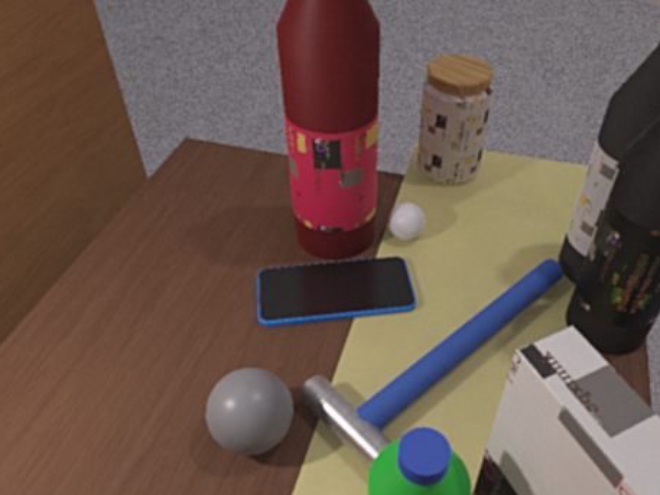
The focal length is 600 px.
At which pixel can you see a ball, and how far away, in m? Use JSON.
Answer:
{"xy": [406, 221], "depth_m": 0.634}

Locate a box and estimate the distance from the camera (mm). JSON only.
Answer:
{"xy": [578, 478], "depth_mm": 290}

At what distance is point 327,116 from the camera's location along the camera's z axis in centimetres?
52.5

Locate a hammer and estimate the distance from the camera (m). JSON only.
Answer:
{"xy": [423, 373], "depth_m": 0.502}

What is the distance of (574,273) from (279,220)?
325mm

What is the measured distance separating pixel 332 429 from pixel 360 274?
181 mm

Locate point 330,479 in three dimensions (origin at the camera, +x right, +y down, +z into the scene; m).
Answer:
(0.000, 0.180, 0.462)

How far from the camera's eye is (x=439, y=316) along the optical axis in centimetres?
57.8

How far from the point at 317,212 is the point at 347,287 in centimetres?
8.0

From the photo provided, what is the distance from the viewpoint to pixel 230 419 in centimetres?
44.1

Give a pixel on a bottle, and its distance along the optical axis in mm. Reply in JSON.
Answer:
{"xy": [331, 97], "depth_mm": 513}

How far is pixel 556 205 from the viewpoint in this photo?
2.286ft

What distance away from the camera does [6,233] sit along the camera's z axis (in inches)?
26.68

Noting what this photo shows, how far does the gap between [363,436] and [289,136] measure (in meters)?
0.278

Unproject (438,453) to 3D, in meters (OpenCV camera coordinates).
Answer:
(0.061, 0.116, 0.331)

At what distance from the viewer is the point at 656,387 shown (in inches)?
49.01

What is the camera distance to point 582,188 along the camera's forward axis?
0.559 metres

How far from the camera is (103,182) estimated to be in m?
0.820
